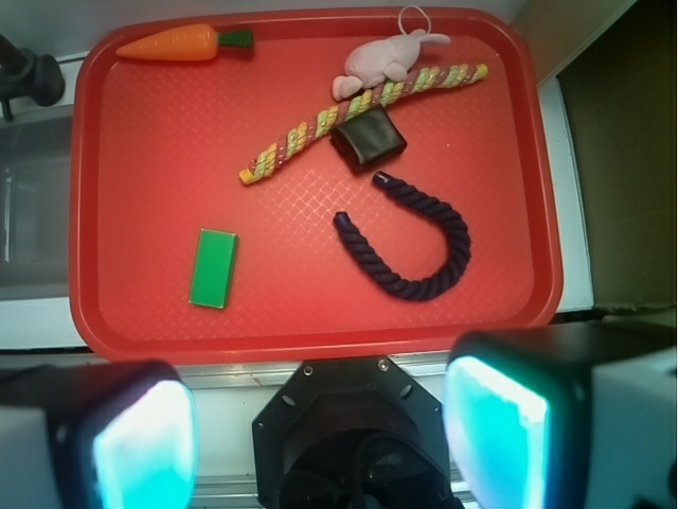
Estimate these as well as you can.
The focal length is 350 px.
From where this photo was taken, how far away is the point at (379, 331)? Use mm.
It's roughly 288 mm from the lens.
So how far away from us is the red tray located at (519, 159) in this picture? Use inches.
I'd say 12.1 in.
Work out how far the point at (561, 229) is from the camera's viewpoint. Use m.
Roughly 0.307 m from the viewpoint.
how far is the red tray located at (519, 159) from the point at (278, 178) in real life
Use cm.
Somewhere around 21.8 cm.
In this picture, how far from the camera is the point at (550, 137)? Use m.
Roughly 0.314 m.
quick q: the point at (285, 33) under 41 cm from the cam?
yes
